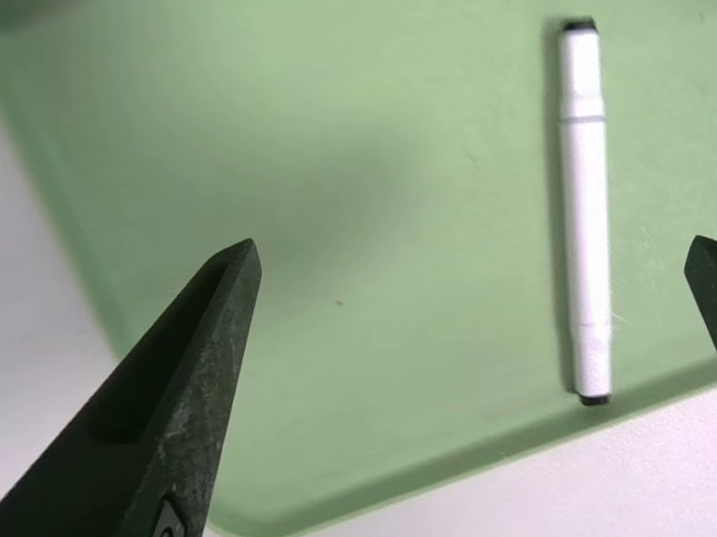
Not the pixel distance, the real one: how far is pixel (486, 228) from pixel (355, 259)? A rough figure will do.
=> Approximately 55mm
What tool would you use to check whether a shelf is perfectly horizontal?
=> A spirit level
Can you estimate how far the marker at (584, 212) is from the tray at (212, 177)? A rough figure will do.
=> Approximately 146mm
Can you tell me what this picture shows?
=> A white marker with black ends lies in a green tray on a pale surface, with dark gripper fingers at the sides of the view.
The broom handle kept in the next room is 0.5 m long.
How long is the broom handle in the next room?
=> 0.5 m
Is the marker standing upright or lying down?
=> Lying down
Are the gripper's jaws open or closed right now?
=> Open
